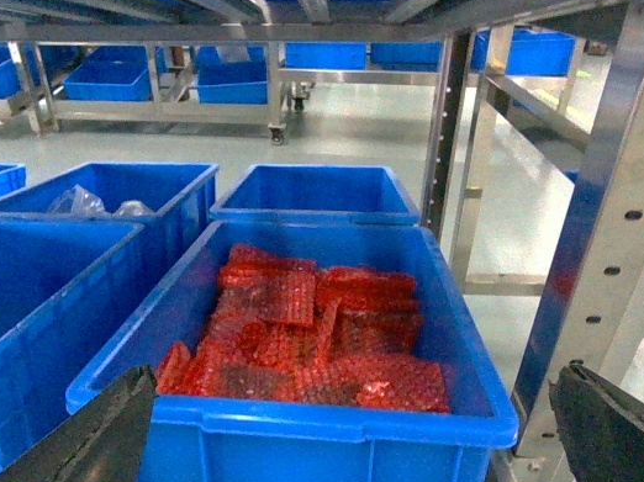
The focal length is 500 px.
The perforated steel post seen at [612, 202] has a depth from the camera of 37.6 centimeters.
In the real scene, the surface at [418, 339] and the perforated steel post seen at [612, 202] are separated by 37.1 centimeters, point to point.
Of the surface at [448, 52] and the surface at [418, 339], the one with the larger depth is the surface at [448, 52].
